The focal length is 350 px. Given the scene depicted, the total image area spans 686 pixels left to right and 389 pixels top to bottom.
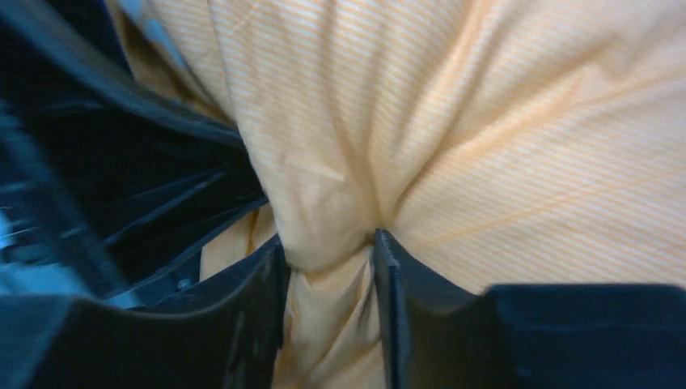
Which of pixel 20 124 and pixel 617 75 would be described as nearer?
pixel 20 124

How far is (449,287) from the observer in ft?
0.270

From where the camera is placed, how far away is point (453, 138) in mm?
121

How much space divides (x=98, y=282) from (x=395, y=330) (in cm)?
8.6

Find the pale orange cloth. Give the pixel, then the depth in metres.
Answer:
(501, 138), 0.116 metres

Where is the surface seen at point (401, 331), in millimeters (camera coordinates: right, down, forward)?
(12, 31, 77)

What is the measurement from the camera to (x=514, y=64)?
11.0 centimetres

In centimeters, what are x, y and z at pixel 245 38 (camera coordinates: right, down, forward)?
(-3.3, -4.9, 11.2)

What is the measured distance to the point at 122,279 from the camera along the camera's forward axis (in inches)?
4.15

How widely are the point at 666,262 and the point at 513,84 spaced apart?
7.0 cm

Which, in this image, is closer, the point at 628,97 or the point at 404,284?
the point at 404,284

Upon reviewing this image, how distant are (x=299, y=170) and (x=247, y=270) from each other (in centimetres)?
3.8

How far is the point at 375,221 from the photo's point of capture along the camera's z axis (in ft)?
0.436

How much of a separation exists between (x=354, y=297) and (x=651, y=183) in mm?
101

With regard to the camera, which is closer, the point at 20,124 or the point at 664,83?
the point at 20,124

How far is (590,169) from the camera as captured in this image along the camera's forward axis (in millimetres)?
107

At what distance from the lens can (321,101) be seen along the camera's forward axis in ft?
0.380

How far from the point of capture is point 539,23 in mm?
107
